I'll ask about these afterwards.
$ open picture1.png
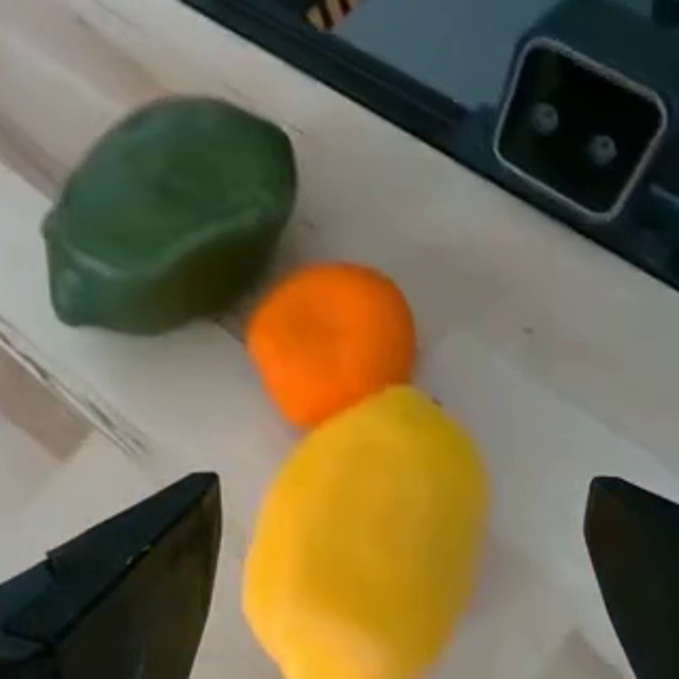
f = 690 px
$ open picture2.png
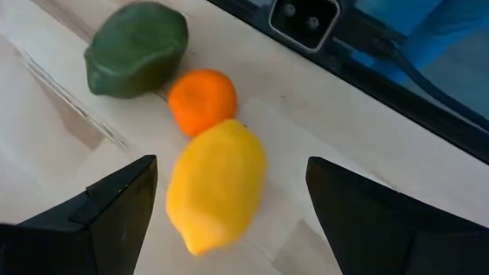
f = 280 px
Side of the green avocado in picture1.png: left.
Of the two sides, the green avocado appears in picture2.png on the left.
